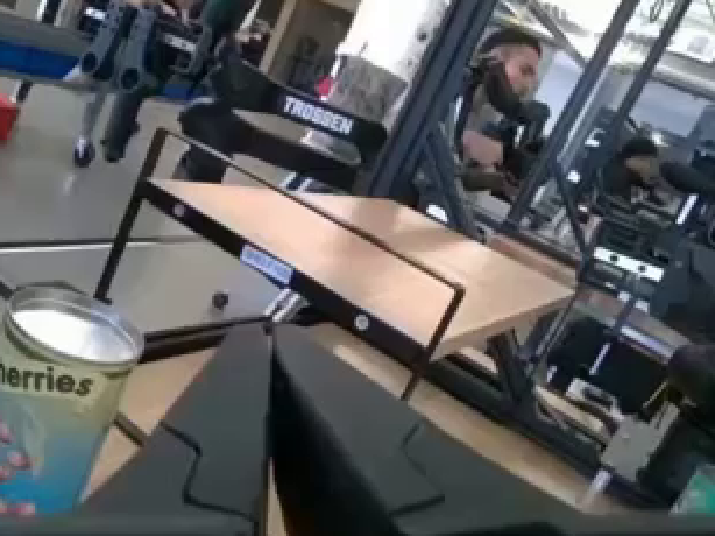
1. If you measured from the camera, would the spot at pixel (x=210, y=392) or the spot at pixel (x=206, y=343) be closer?
The spot at pixel (x=210, y=392).
2. Please tell me the depth of the spot at pixel (x=1, y=26) as seen from the camera. In m, please.
Approximately 3.37 m.
3. Tell me the distance from the camera to the spot at pixel (x=280, y=22). In m, please.
Approximately 4.92 m.
